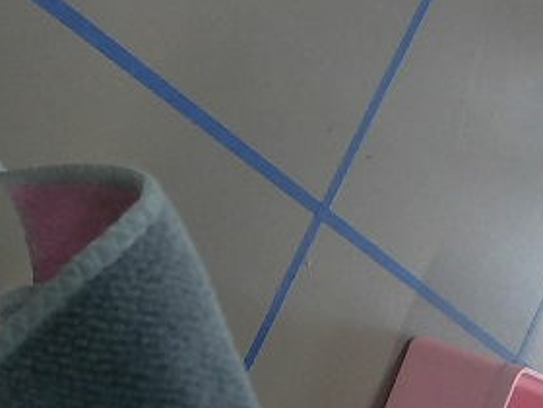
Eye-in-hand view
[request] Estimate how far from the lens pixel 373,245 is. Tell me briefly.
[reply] 72.5 centimetres, roughly.
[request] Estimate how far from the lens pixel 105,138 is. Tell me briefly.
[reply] 50.6 centimetres, roughly.
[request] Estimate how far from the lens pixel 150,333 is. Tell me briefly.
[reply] 16.2 centimetres, roughly.
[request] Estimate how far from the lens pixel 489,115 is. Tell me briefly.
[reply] 80.1 centimetres, roughly.
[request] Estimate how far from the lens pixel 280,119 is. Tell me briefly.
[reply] 60.8 centimetres, roughly.
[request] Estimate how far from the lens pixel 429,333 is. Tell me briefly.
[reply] 82.1 centimetres, roughly.
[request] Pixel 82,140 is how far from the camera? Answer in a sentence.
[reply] It's roughly 49.4 centimetres from the lens.
